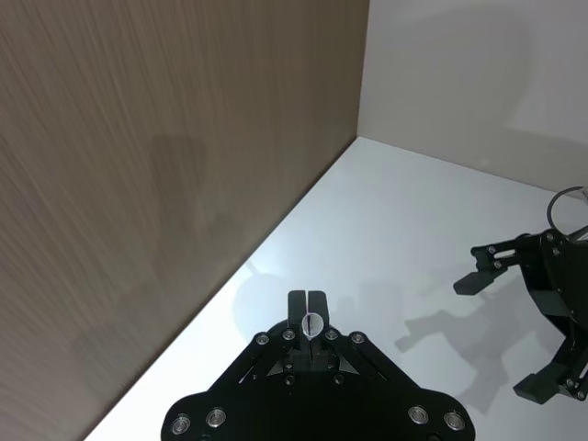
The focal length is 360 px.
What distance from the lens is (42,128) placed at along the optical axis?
23.0 centimetres

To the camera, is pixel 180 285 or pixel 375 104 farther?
pixel 375 104

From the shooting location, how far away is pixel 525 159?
63.1 cm

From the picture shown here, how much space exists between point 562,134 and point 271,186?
47.5cm

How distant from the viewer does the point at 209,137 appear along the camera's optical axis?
14.79 inches

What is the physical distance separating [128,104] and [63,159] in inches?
2.51

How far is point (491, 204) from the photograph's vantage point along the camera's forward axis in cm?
62.0

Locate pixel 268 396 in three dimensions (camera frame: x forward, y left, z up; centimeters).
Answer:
(12.3, 0.8, -5.9)

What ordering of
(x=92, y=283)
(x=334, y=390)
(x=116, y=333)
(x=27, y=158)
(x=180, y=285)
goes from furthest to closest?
(x=180, y=285)
(x=116, y=333)
(x=92, y=283)
(x=27, y=158)
(x=334, y=390)

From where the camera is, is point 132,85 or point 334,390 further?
point 132,85

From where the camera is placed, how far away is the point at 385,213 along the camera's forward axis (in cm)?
61.0

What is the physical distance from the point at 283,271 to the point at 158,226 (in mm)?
214

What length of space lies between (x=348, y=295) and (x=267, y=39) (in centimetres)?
33.3

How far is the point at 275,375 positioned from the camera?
0.436 ft

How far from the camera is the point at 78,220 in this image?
0.28m

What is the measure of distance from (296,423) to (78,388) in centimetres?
32.3

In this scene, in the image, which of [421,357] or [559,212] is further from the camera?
[559,212]

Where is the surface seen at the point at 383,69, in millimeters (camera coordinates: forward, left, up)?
(653, -164, 278)

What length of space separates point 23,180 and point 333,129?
516 mm

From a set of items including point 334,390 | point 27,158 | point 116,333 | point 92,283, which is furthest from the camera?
point 116,333

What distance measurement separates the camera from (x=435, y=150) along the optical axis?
2.330ft

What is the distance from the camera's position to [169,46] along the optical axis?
29.0 centimetres

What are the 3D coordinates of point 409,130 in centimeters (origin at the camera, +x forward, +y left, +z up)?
(71.0, -22.9, 18.0)
